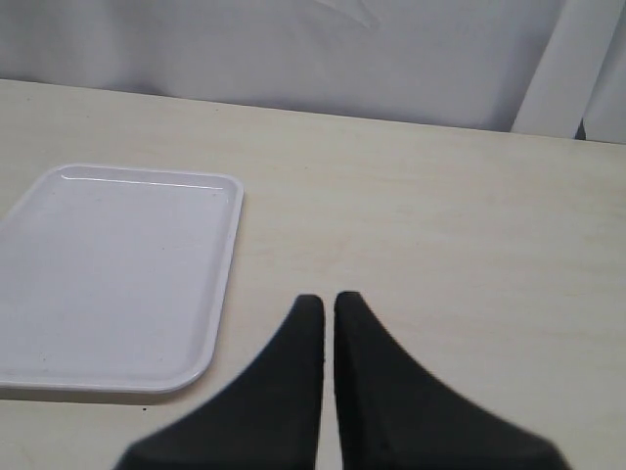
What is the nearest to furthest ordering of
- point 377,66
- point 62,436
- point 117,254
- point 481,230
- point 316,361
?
point 316,361 < point 62,436 < point 117,254 < point 481,230 < point 377,66

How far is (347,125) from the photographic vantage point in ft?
2.231

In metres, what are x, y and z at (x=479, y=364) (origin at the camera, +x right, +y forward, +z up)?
(0.122, 0.354, -0.108)

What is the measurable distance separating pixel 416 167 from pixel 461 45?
173mm

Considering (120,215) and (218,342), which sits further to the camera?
(120,215)

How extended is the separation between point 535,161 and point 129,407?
1.842 feet

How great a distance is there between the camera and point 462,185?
56.9 centimetres

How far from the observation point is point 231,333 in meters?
0.358

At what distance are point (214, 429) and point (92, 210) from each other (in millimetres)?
451

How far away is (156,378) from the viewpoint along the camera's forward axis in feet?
1.075

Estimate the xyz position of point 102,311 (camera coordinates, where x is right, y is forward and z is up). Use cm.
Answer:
(-15.8, 36.7, -7.2)

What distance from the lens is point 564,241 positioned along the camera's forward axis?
0.494m

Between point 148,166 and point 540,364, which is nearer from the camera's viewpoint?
point 540,364

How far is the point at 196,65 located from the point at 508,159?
0.439 m

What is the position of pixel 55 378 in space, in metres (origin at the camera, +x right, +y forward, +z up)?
(-0.167, 0.317, -0.105)

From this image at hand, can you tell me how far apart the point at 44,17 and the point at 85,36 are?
0.174ft

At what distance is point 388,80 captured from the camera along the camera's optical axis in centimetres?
66.1

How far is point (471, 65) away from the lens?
639 millimetres

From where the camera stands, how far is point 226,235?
1.478ft

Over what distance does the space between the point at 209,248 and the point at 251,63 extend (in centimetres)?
32.7

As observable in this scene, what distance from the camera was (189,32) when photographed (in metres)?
0.638

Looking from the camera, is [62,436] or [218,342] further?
[218,342]

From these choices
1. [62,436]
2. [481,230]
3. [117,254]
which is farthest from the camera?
[481,230]
